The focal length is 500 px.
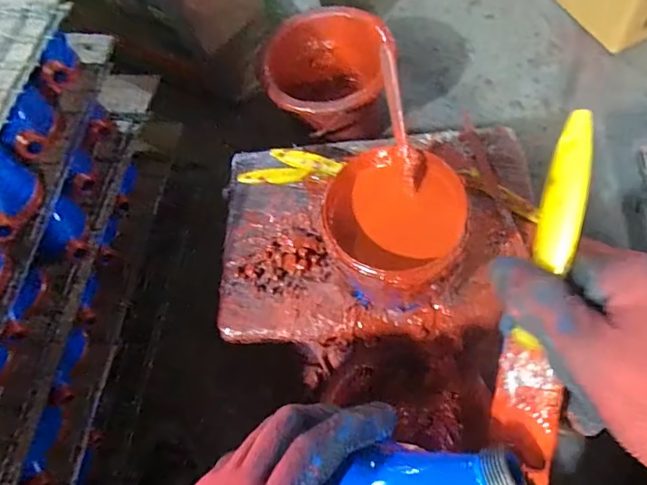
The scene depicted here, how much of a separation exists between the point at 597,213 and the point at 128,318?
778mm

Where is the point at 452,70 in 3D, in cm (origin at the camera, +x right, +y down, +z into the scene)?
(26.0, -34.2, 97.6)

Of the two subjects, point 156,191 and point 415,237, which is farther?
point 156,191

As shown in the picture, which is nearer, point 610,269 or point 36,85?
point 610,269

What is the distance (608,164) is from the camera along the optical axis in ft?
2.650

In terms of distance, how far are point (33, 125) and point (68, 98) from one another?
7.3cm

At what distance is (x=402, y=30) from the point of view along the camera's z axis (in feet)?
3.454

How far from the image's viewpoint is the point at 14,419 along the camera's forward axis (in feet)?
1.982

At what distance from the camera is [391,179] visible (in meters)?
0.523

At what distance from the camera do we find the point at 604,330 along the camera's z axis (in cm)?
18.9

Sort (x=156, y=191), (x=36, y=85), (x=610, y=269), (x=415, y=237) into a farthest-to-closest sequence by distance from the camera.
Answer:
1. (x=156, y=191)
2. (x=36, y=85)
3. (x=415, y=237)
4. (x=610, y=269)

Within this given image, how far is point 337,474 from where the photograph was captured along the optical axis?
0.749 ft

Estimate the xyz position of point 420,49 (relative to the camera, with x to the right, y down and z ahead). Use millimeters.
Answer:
(202, -396, 1018)

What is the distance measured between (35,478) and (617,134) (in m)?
0.983

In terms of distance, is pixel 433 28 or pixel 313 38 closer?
pixel 313 38

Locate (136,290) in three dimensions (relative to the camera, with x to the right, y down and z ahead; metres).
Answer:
(-0.293, 0.076, 0.858)

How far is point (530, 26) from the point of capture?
0.972 m

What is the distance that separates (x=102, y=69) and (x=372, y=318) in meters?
0.485

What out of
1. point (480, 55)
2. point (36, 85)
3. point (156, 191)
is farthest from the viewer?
point (480, 55)

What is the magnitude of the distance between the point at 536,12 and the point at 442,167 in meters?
0.690

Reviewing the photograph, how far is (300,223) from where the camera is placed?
0.660 metres

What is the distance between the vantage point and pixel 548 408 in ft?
0.733

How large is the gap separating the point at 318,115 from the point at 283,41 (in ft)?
0.714
